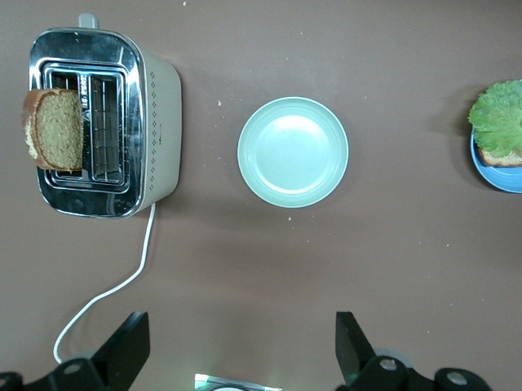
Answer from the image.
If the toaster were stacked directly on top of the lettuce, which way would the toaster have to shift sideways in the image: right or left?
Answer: Right
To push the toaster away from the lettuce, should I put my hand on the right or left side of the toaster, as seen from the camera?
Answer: Right
